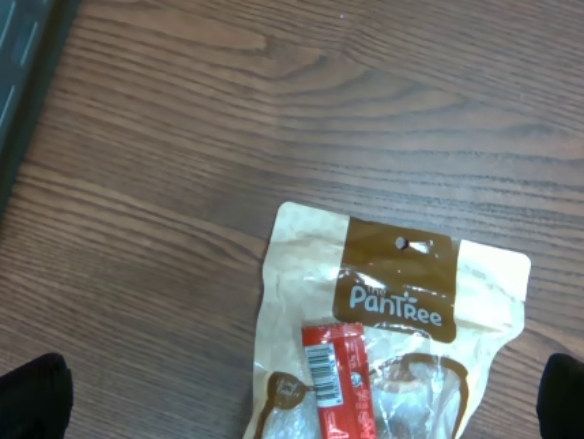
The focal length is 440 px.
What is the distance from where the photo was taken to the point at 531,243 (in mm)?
269

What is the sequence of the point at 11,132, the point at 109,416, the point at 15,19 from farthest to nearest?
the point at 109,416 → the point at 11,132 → the point at 15,19

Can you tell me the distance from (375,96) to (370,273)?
11.0cm

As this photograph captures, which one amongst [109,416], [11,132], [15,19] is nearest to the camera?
[15,19]

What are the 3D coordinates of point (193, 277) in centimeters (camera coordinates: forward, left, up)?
(27.4, 6.0, -3.6)

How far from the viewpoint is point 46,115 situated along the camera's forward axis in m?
0.28

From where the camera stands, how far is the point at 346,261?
0.849 ft

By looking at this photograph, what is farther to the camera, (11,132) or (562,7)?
(562,7)

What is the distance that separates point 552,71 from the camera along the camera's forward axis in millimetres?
274

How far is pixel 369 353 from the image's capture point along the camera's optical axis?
24.2 cm

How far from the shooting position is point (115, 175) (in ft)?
0.91

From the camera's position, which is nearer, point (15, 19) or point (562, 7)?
point (15, 19)

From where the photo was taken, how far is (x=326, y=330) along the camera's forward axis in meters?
0.24

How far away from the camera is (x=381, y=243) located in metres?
0.27

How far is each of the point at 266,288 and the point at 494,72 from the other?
0.639 feet

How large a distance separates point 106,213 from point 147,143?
0.05 meters

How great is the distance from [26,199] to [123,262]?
0.241 ft

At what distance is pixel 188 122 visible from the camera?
0.28m

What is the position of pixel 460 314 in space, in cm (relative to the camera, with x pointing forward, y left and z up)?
(25.2, -9.7, -5.5)

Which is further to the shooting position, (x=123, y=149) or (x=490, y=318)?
(x=123, y=149)

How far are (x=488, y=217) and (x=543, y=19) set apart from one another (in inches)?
5.13

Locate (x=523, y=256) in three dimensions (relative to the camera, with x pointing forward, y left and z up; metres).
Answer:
(0.269, -0.143, -0.023)

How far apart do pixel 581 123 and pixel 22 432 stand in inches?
12.43
